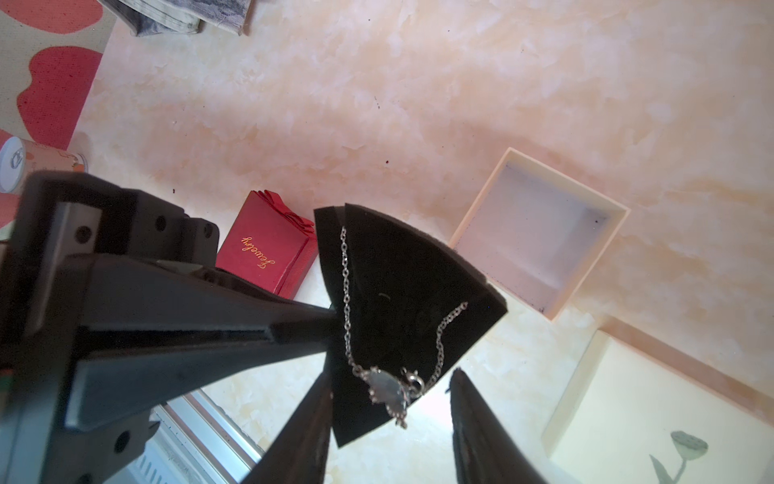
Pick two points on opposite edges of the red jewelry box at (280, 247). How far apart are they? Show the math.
Real size ≈ 8.7 cm
Edge pixels: (233, 223), (311, 263)
Size in pixels = sqrt((311 - 233)^2 + (263 - 223)^2) = 88 px
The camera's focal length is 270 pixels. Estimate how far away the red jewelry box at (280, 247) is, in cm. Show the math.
Distance = focal length * real size / size in pixels = 270 * 8.7 / 88 = 26.7 cm
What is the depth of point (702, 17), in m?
0.20
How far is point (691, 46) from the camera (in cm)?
19.6
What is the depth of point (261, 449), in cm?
26.9
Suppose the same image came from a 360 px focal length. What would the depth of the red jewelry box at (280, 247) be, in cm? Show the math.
Distance = focal length * real size / size in pixels = 360 * 8.7 / 88 = 35.6 cm
